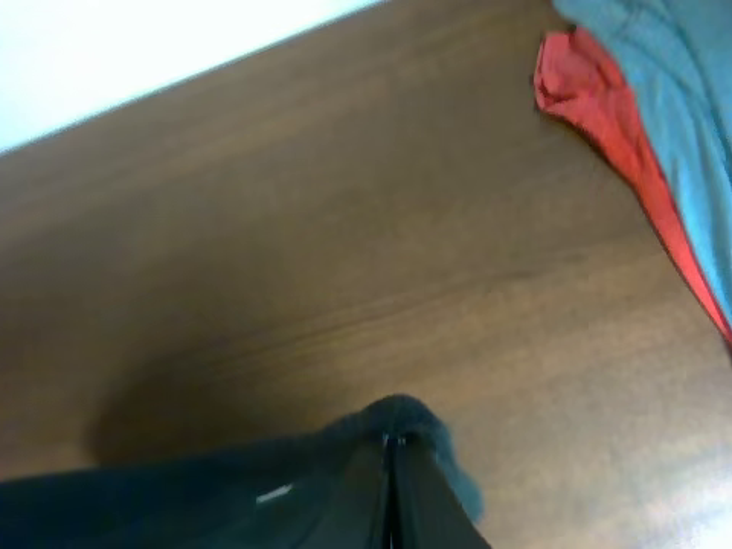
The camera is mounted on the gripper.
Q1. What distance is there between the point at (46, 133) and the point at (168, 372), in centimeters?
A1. ~41.3 centimeters

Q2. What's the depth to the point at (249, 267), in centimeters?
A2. Depth: 56.2 centimeters.

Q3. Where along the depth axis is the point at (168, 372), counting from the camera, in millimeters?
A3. Around 541 millimeters.

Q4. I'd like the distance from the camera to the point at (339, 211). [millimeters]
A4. It's roughly 560 millimeters from the lens.

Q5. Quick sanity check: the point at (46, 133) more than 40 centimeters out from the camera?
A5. Yep.

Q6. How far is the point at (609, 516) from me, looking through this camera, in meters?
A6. Its depth is about 0.404 meters.

